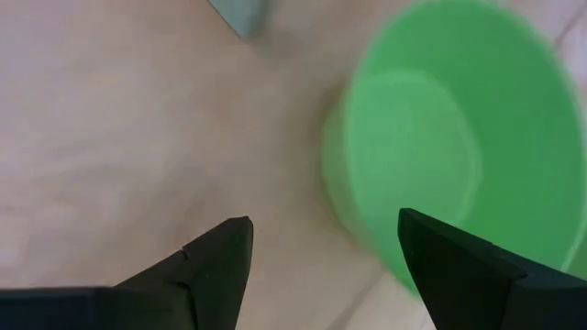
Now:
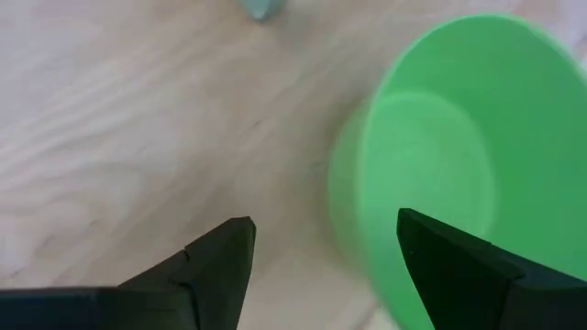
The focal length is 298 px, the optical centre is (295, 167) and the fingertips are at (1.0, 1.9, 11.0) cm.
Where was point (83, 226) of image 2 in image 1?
[77, 227]
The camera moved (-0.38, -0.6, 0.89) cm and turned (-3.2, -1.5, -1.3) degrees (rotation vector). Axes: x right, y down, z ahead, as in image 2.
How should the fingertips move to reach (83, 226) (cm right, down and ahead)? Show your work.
Match in image 1: (77, 227)
Lens distortion: small
With the camera's turn undone = (77, 227) rotated by (3.2, 1.5, 1.3) degrees = (90, 204)
Parallax in y = 204 - 226 = -22 px
Pixels from centre = 204 - 167 = 37 px
Depth = (focal length * move down - pixels from centre * move ahead) / parallax = (298 * (-0.6) - 37 * 0.89) / (-22) = (-178.8 - 32.93) / (-22) = -211.73 / (-22) = 9.6 cm
Right of the camera = (x - centre x) * depth / focal length = (83 - 295) * 9.6 / 298 = -6.8 cm
Down from the camera = (y - centre y) * depth / focal length = (226 - 167) * 9.6 / 298 = 1.9 cm
Offset = (right, down, depth) - fingertips = (-6.8, 1.9, 9.6) - (1.0, 1.9, 11.0) = (-7.8, 0.0, -1.4) cm
If I closed now, would that point be between the fingertips? no
